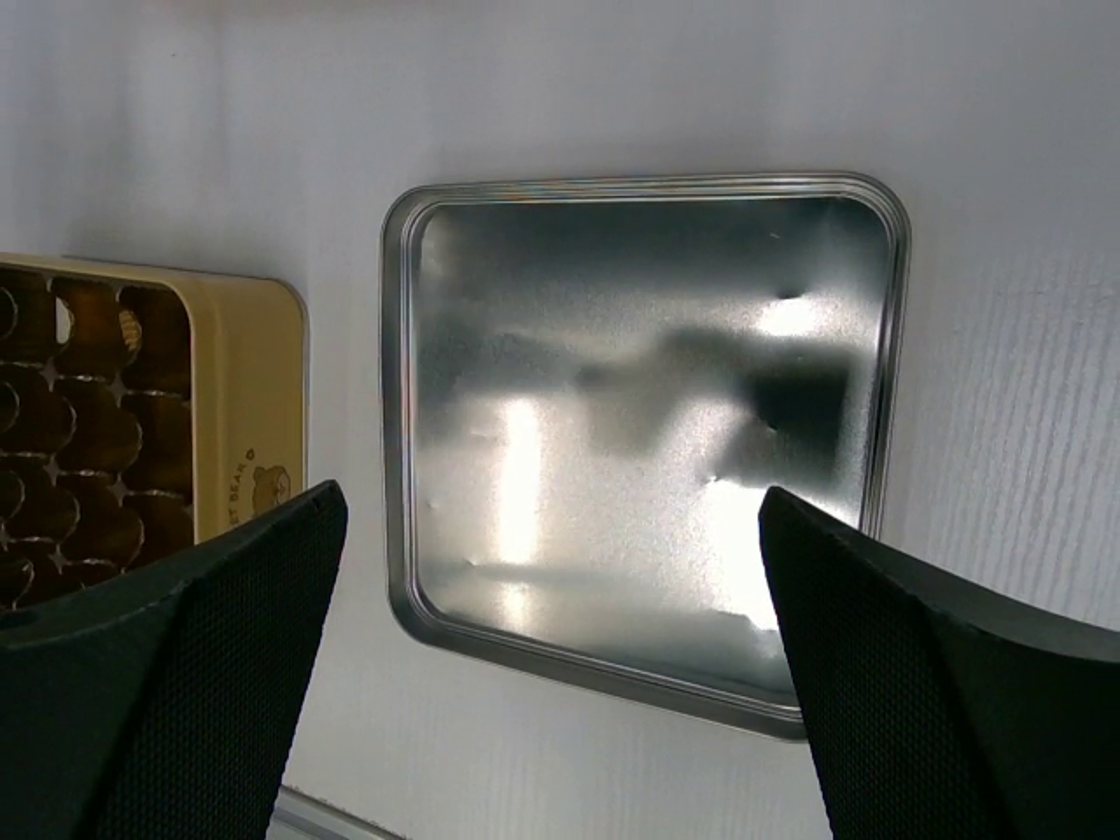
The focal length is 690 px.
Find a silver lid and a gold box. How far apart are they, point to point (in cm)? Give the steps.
Silver lid: at (648, 440), depth ≈ 24.7 cm
Gold box: at (149, 422), depth ≈ 28.3 cm
Difference across the image ≈ 20.3 cm
Depth difference = 28.3 - 24.7 = 3.6 cm
Total distance = sqrt(difference across the image^2 + depth difference^2) = sqrt(20.3^2 + 3.6^2) = 20.6 cm
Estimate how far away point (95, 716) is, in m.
0.07
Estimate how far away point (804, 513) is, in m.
0.13
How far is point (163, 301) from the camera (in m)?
0.27
